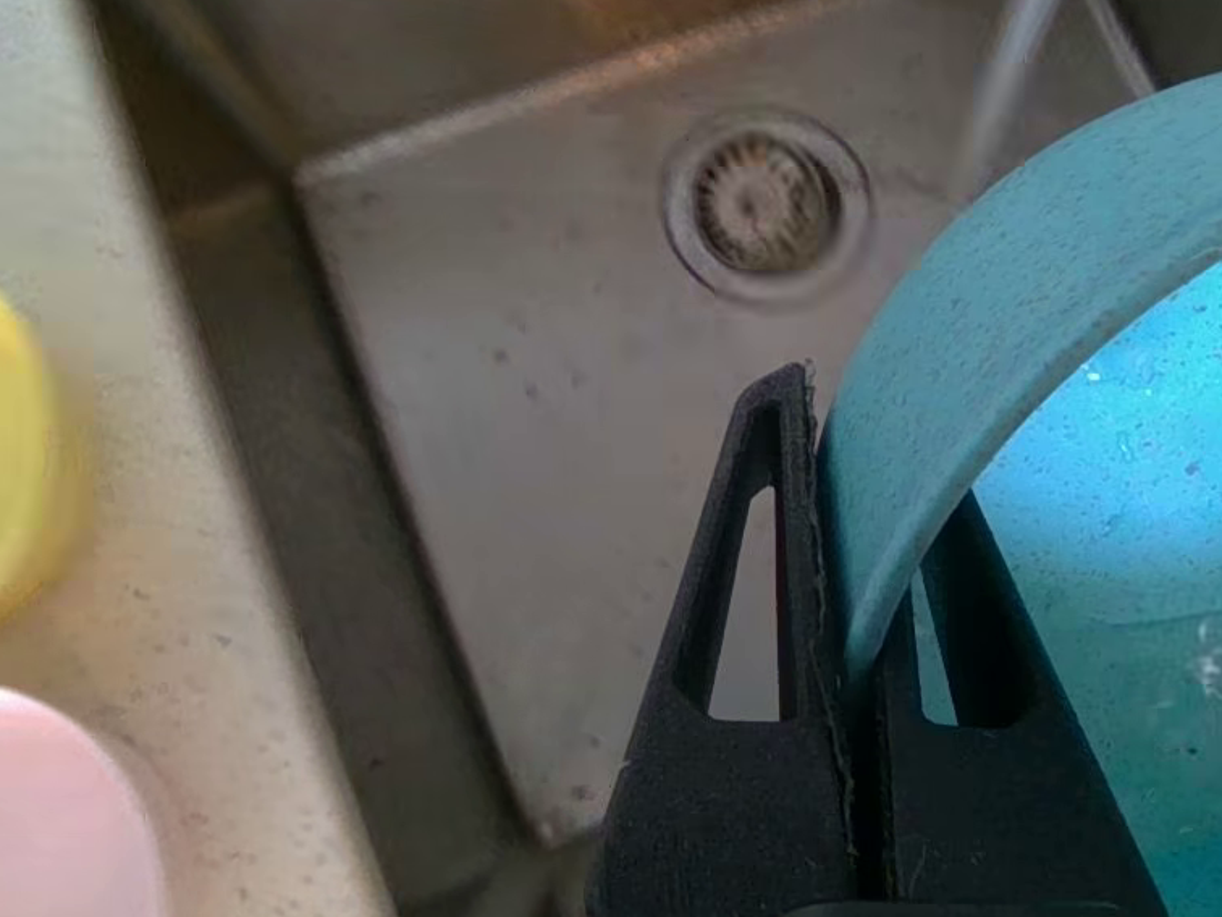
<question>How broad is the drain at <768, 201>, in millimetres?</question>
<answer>119</answer>
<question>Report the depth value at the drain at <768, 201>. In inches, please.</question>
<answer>24.0</answer>
